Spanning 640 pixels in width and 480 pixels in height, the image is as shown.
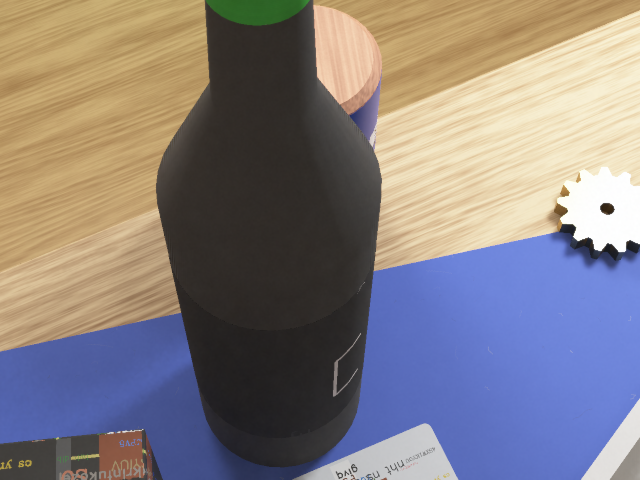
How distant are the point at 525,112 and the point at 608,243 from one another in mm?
95

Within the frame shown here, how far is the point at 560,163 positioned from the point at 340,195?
28.4cm

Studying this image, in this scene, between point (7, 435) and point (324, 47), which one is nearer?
point (324, 47)

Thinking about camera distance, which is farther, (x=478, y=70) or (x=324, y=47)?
(x=478, y=70)

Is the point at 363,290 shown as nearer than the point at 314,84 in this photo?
No

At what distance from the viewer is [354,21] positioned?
498mm

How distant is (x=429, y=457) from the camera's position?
0.525m

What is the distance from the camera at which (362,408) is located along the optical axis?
0.537 meters

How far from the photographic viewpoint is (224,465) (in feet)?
1.715

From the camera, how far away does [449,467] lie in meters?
0.522

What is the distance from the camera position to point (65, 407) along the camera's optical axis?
53.6cm

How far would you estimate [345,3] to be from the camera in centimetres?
156.0

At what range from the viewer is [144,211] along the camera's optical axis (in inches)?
54.81

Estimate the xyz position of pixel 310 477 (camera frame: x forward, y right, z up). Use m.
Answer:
(0.520, -0.004, -0.109)

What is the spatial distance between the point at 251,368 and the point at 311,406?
0.163 ft

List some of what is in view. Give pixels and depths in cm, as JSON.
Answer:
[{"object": "gear", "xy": [590, 218], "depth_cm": 57.9}]

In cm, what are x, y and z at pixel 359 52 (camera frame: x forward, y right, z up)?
(48.9, 1.7, 8.1)

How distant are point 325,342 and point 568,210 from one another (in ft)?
0.710
